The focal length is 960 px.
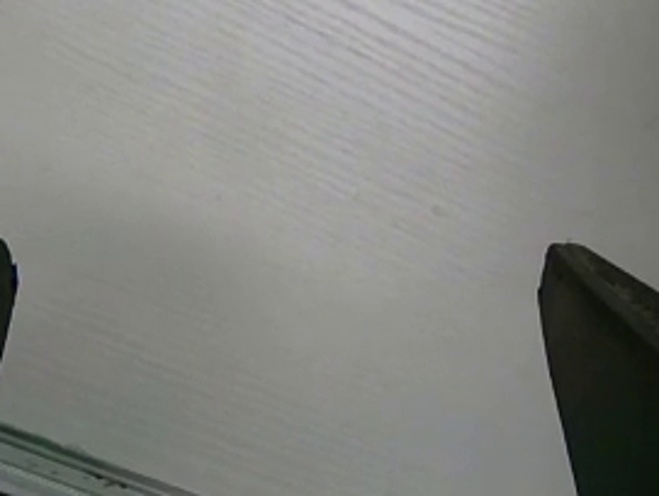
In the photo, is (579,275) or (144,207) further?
(144,207)

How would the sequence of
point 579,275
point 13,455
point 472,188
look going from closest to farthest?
1. point 579,275
2. point 13,455
3. point 472,188

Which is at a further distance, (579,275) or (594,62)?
(594,62)

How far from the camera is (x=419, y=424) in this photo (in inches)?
14.90

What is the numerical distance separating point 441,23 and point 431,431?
0.159 metres

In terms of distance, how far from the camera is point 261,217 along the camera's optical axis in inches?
14.22

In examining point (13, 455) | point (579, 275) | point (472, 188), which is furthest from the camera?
point (472, 188)

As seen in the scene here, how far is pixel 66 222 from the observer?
0.348 meters

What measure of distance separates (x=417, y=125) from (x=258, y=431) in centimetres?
13.1

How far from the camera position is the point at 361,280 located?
37.0cm

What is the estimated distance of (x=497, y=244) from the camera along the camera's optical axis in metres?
0.380

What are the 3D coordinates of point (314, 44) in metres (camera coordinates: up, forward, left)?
(0.078, 0.361, 0.006)

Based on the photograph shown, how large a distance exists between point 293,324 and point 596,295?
248 millimetres

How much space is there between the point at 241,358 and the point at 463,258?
0.094 metres

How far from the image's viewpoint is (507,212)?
0.380 m

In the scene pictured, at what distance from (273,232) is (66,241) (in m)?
0.076

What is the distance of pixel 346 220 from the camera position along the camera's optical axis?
36.8 cm

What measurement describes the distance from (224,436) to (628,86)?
212 millimetres

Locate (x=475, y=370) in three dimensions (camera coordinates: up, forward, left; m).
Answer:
(-0.047, 0.382, -0.057)

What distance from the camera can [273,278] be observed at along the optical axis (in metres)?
0.364

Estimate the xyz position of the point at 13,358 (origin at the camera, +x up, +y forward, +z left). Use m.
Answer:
(-0.040, 0.347, 0.114)

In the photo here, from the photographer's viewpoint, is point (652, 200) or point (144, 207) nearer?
point (144, 207)

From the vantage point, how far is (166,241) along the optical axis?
355mm
